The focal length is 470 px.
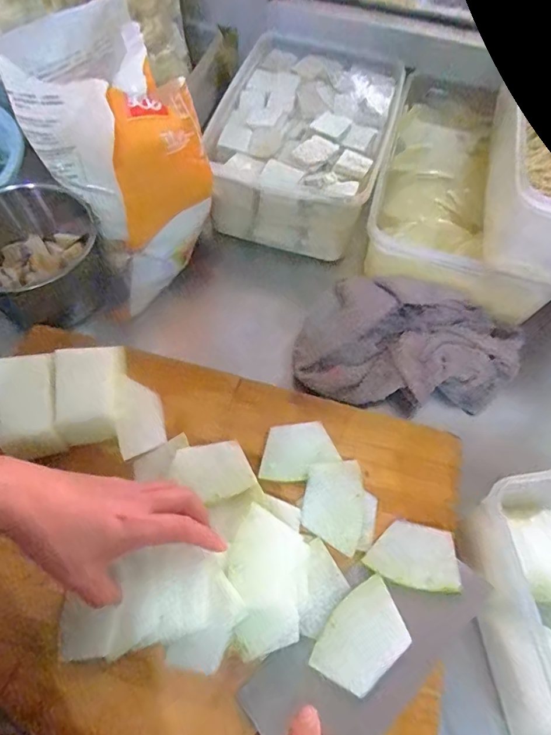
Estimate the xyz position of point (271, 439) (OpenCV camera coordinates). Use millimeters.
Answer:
(-4, 65, 426)

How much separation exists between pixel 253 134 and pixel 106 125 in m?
0.182

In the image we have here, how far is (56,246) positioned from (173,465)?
11.52 inches

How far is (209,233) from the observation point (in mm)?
570

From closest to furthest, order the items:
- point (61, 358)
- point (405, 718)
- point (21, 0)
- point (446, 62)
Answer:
point (405, 718), point (61, 358), point (21, 0), point (446, 62)

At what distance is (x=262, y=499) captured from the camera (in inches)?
15.67

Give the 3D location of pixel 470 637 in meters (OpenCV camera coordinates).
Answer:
(0.159, 0.219, 0.382)

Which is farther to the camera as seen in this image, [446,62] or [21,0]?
[446,62]

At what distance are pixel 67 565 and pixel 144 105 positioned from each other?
349mm

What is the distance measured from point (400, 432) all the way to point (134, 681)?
29.5 centimetres

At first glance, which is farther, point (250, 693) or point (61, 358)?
point (61, 358)

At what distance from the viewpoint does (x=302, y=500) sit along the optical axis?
0.403 metres

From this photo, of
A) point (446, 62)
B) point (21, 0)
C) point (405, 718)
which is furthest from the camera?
point (446, 62)

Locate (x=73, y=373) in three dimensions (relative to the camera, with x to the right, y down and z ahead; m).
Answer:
(-0.169, 0.005, 0.395)

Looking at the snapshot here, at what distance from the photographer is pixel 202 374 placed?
45.1cm

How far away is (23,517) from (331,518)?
23.3 centimetres

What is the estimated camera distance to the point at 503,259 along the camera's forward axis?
17.37 inches

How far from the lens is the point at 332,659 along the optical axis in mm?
334

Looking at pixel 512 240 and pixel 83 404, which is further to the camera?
pixel 512 240

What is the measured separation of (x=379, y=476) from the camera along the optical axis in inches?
16.59

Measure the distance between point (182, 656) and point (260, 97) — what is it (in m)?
0.566

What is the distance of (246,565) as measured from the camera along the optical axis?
0.356 meters

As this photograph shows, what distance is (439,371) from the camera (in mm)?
466
